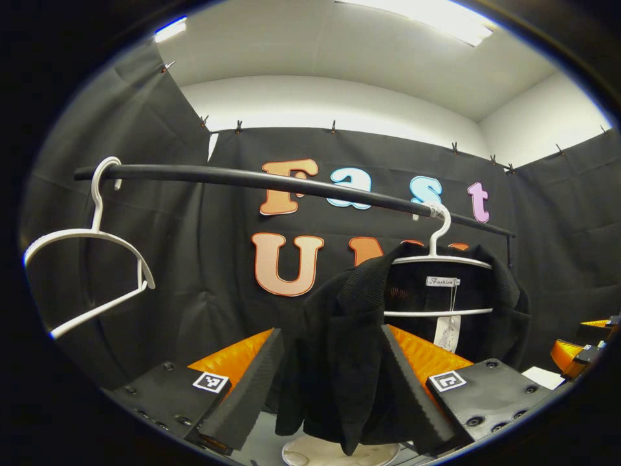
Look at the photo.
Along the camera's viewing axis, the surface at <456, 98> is 139.5 centimetres out.
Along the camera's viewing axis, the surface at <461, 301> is 23.9 centimetres out.
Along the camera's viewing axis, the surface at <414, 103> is 141.5 centimetres out.
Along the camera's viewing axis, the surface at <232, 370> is 8.1 centimetres out.
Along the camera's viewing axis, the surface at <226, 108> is 131.2 centimetres out.
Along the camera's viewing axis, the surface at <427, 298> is 25.4 centimetres out.
